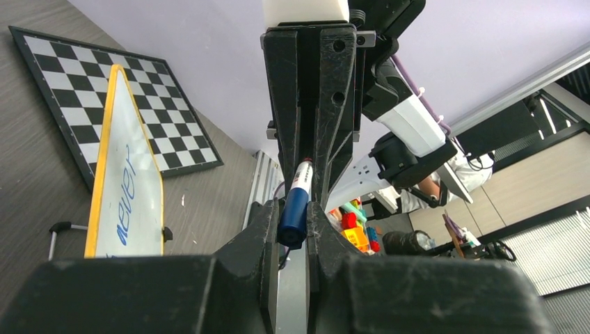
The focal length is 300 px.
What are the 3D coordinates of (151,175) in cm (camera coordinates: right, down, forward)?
(-21.7, 0.9, 45.3)

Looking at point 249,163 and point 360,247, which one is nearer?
point 249,163

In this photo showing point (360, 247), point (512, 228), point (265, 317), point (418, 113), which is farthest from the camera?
point (512, 228)

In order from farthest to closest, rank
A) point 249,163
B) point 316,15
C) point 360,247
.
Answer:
point 360,247 > point 249,163 > point 316,15

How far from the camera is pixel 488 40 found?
0.723 m

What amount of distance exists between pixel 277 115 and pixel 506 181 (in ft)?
17.405

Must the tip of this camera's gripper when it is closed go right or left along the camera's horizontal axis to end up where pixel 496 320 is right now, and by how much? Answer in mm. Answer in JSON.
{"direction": "right", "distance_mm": 23}

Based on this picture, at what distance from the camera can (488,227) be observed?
14.165 feet

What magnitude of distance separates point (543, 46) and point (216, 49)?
2.638 feet

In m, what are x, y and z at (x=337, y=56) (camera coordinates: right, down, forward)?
(0.027, -0.071, 0.189)

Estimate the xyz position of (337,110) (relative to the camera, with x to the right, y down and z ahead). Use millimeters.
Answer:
(27, -38, 195)

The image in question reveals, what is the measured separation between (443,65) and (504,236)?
171.89 inches

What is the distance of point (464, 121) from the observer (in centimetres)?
85.7

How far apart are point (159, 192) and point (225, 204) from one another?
0.204 meters

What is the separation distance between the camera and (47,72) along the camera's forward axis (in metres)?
0.499

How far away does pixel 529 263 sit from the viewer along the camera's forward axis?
3.815 m

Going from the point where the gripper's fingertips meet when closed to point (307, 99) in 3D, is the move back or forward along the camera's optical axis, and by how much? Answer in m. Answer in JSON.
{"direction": "forward", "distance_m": 0.072}

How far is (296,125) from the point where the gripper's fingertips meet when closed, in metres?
0.068

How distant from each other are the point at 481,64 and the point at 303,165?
2.572 ft

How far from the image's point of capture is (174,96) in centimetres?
72.1

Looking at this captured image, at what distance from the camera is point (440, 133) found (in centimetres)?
46.2

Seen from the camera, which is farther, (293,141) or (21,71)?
(21,71)

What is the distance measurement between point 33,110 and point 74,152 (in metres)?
0.095

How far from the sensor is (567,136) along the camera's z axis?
13.815 feet

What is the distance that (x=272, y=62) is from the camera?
0.646ft

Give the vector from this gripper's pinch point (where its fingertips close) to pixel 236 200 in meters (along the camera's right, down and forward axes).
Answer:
(-0.140, 0.059, 0.585)

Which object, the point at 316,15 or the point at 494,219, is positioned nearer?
the point at 316,15
